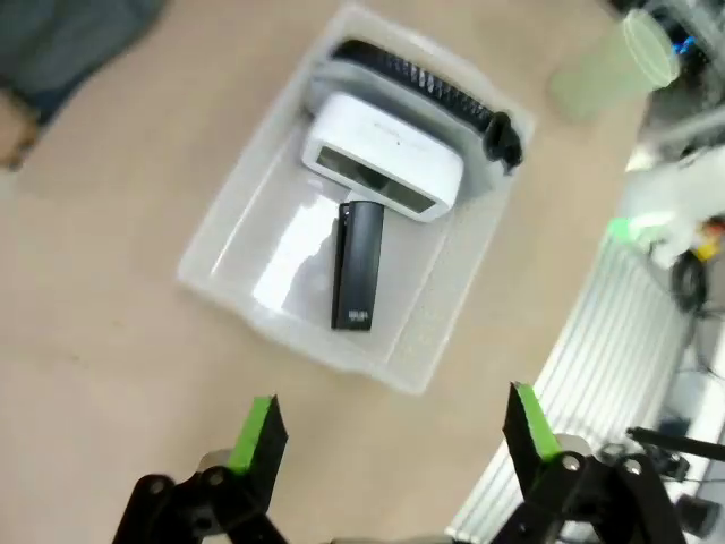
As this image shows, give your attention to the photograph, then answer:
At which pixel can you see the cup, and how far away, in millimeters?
(619, 61), 320 millimeters

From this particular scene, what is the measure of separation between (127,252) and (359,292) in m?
0.217

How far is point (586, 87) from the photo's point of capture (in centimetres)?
39.0

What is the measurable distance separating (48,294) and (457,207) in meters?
0.417

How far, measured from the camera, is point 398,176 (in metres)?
0.325

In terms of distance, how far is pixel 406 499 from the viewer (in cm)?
38.8

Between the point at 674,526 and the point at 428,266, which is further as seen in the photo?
the point at 428,266

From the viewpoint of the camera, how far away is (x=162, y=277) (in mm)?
341

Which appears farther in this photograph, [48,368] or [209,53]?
[209,53]

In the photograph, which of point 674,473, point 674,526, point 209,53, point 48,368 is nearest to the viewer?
point 674,526

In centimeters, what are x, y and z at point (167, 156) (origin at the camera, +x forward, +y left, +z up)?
(34.6, 18.4, 11.4)

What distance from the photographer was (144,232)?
338 millimetres

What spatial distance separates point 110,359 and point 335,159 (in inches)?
10.77

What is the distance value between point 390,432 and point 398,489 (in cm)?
6.6

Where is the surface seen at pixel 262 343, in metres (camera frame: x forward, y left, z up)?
(0.362, 0.091, -0.060)

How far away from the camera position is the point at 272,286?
36.7cm

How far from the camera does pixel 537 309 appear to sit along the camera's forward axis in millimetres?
440

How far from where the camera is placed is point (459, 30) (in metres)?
0.430

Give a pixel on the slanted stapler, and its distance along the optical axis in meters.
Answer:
(357,266), 0.353 meters

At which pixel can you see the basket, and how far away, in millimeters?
[283,255], 371 millimeters
